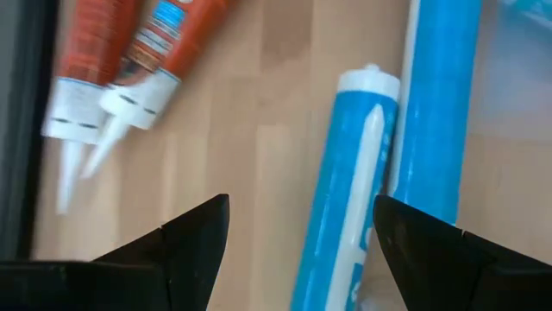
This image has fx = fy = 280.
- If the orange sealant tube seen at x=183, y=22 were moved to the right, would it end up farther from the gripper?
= no
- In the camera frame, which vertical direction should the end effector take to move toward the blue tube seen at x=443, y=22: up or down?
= up
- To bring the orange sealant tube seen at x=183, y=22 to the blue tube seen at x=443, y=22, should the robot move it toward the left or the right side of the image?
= right
